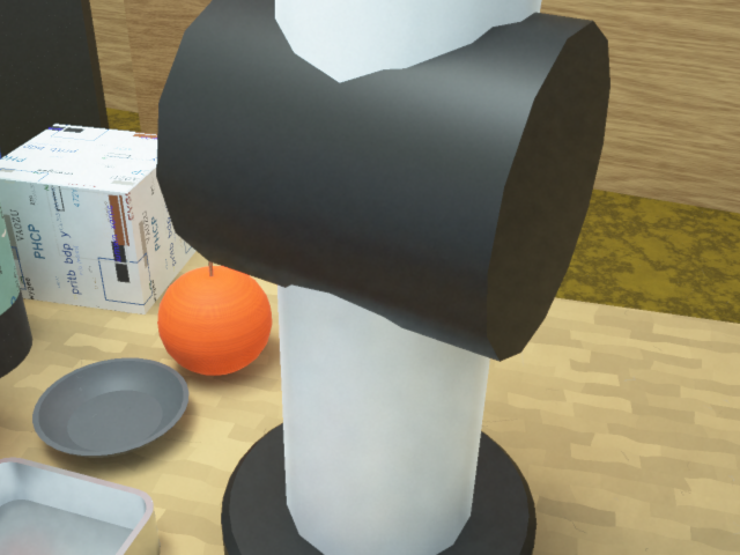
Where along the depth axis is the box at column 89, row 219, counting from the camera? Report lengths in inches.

20.1 in, roughly.

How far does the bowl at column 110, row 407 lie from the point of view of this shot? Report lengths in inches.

Its depth is about 17.9 in.

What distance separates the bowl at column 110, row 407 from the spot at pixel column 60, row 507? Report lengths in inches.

Close to 3.0 in.

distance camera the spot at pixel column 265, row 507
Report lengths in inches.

About 13.9 in from the camera.

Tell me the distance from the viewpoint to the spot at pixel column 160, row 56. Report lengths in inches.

Roughly 68.8 in.

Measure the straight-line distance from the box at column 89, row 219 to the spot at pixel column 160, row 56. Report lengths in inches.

My estimate is 53.0 in.

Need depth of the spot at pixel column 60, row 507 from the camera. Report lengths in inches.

About 15.3 in.

